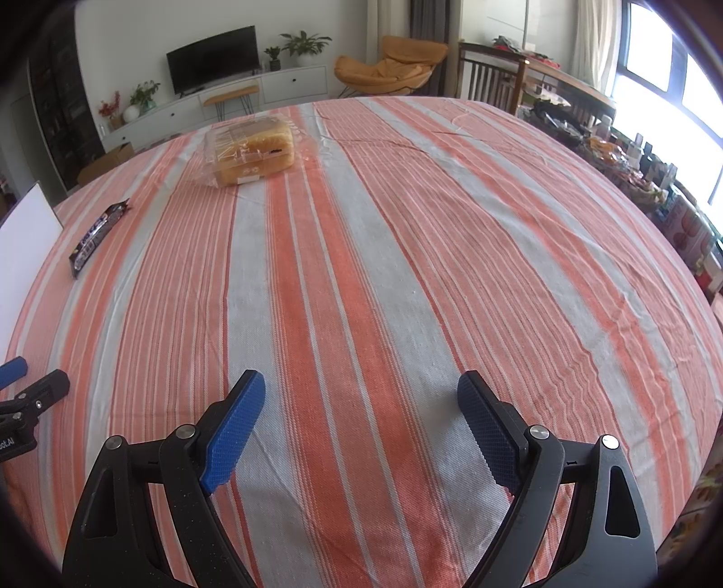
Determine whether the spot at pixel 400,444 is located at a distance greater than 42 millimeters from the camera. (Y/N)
Y.
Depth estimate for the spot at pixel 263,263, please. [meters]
0.17
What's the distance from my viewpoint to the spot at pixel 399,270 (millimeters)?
159
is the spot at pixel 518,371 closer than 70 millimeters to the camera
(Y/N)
N.
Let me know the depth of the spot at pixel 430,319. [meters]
0.14
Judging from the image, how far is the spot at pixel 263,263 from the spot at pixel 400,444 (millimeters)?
129
